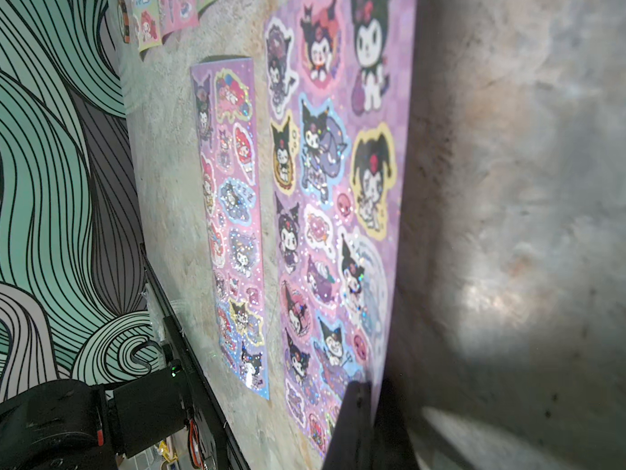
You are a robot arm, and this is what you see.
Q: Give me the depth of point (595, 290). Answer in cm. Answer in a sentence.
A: In camera coordinates, point (595, 290) has a depth of 4.3 cm.
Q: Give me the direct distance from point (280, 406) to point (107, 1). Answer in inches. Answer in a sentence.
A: The segment joining point (280, 406) and point (107, 1) has a length of 21.7 in.
